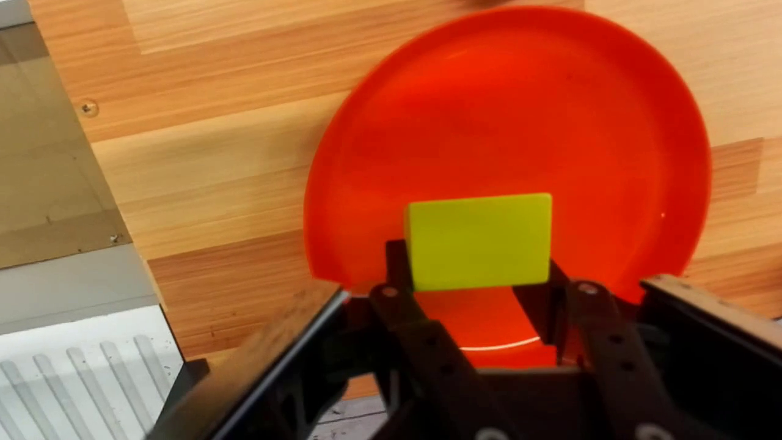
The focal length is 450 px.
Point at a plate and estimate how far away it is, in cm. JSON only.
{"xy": [611, 135], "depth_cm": 21.0}
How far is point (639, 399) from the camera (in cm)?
7.8
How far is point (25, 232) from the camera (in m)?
0.320
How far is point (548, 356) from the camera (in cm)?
22.3
